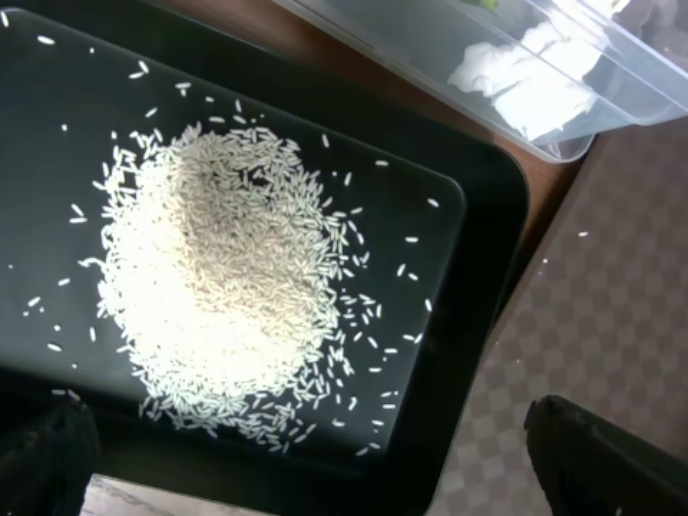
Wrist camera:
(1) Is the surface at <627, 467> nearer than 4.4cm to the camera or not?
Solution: no
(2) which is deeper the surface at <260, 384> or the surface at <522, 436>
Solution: surface at <522, 436>
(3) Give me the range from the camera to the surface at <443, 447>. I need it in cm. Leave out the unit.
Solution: 22.4
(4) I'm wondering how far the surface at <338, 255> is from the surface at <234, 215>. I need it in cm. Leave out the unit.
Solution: 5.7
